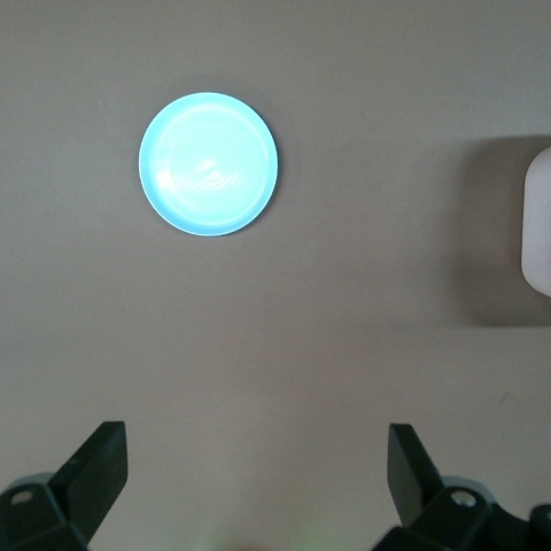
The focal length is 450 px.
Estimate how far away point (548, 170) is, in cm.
50.1
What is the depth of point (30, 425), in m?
0.670
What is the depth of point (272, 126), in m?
0.590
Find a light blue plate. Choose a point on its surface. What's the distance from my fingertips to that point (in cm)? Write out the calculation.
Where the fingertips would meet: at (257, 448), depth ~ 16.4 cm
Light blue plate: at (208, 160), depth ~ 59.4 cm
Ahead = object depth - fingertip depth = 59.4 - 16.4 = 43.0 cm
Right of the fingertips ~ -9.2 cm
Down from the fingertips ~ -22.3 cm
Total distance = sqrt(ahead**2 + right**2 + down**2) = sqrt(43.0**2 + (-9.2)**2 + (-22.3)**2) = 49.3 cm
